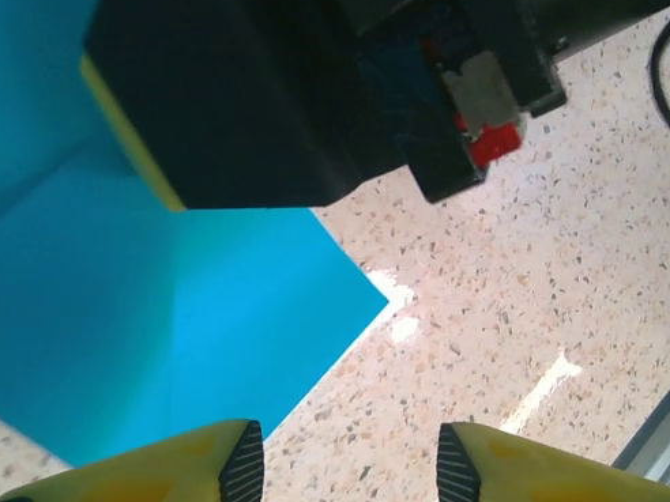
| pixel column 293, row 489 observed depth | 0.17 meters |
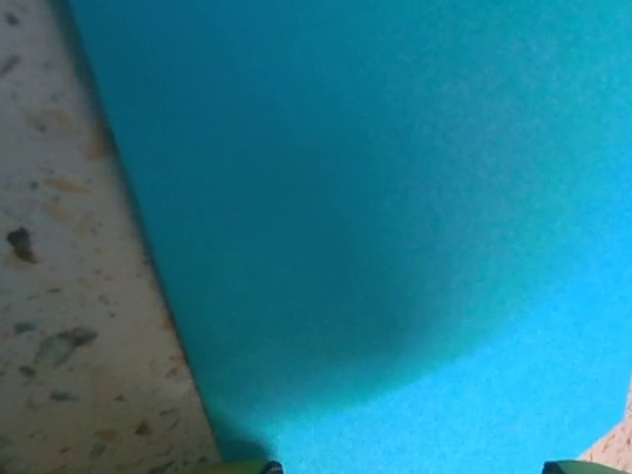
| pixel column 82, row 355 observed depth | 0.07 meters |
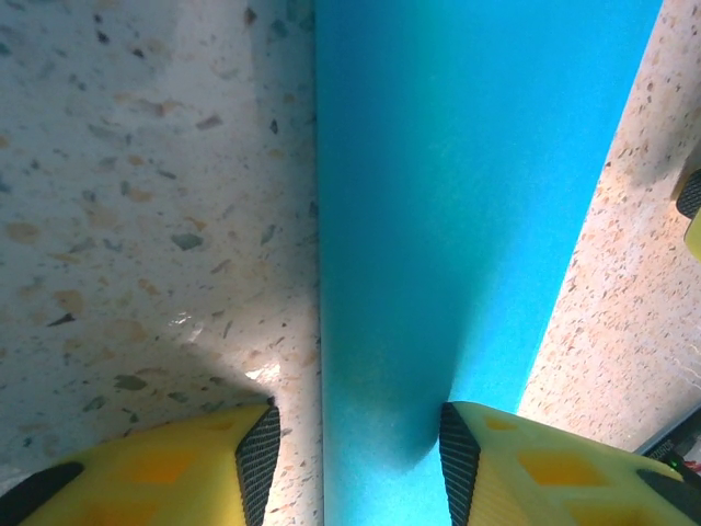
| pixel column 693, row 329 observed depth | 0.25 meters |
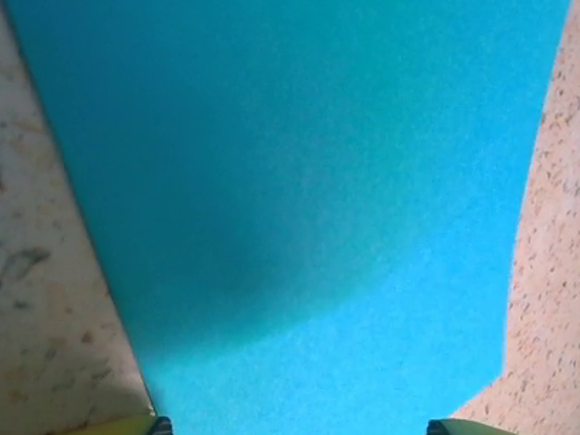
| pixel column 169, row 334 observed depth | 0.09 meters |
